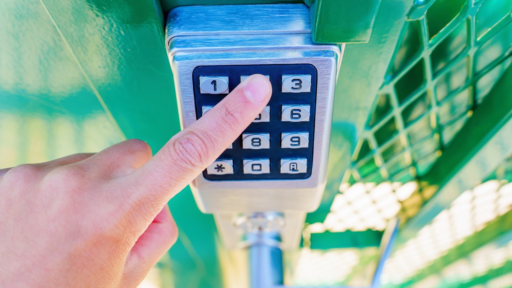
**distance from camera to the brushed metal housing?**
23.6 cm

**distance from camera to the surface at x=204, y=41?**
23.8 cm

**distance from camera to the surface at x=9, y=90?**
31.5 cm

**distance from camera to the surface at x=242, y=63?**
23.8 cm

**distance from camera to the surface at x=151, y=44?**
25.8 cm

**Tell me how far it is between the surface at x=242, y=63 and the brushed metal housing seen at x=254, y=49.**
1.0 cm

